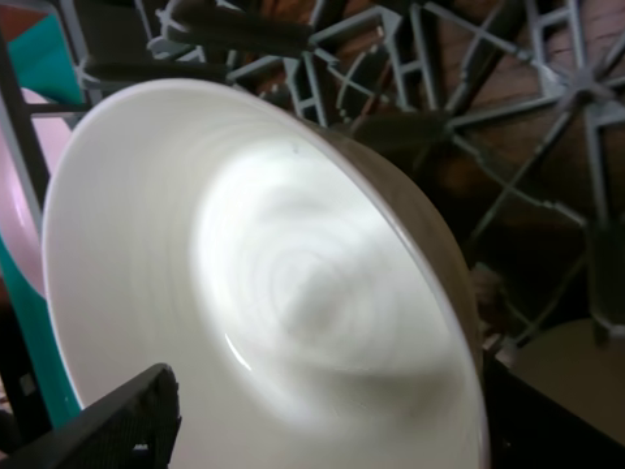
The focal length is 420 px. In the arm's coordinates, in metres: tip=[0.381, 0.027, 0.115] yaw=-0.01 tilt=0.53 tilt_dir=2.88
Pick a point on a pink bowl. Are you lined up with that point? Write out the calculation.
Pink bowl: at (7, 197)
Where the gripper would land: (446, 250)
Gap right in the image ≈ -0.412 m
Gap up in the image ≈ -0.024 m (measured parallel to the ground, though from here the point appears above the landing spot)
Image right, in the arm's axes = (cos(yaw), sin(yaw)) = (cos(-0.01), sin(-0.01)) = (1.000, -0.010)
Image up, in the arm's axes = (-sin(yaw), cos(yaw)) = (0.010, 1.000)
Move = gap right × image right + gap up × image up = -0.412 × (1.000, -0.010) + (-0.024) × (0.010, 1.000) = (-0.412, -0.020) m
Goal = tip + move = (0.381, 0.027) + (-0.412, -0.020) = (-0.031, 0.007) m
Length of the move = √((-0.412)² + (-0.020)²) = 0.412 m
Lined up (within 0.02 m)? 0.412 ≥ 0.02, so no
